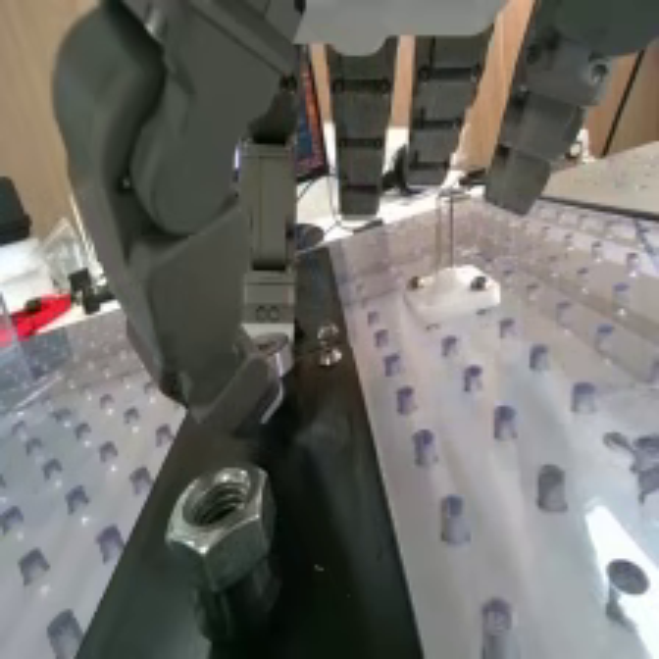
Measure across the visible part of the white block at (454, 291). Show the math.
Real size ≈ 3.8 cm
Edge pixels: (412, 306), (493, 279)
Apparent size = √((493 - 412)² + (306 - 279)²) = 85 px
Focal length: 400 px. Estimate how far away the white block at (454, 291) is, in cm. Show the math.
Depth = focal length · real size / apparent size = 400 · 3.8 / 85 = 17.9 cm
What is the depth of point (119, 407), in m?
0.202
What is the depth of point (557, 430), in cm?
11.0
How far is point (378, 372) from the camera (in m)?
0.164
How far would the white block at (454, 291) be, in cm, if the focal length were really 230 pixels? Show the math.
Depth = focal length · real size / apparent size = 230 · 3.8 / 85 = 10.3 cm
